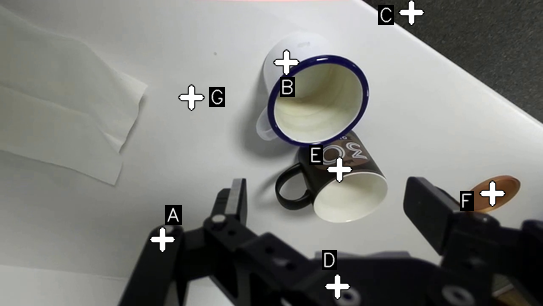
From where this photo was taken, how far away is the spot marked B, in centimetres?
approx. 25.1 centimeters

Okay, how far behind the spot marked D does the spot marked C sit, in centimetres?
approx. 113.7 centimeters

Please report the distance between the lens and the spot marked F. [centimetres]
approx. 53.2 centimeters

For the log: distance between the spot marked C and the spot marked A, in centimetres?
approx. 141.7 centimeters

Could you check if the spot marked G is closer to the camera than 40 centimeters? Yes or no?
yes

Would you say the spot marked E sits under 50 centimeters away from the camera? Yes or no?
yes

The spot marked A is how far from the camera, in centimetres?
approx. 10.3 centimeters

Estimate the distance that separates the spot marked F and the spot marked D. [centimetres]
approx. 60.7 centimeters

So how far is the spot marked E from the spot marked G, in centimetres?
approx. 18.2 centimeters

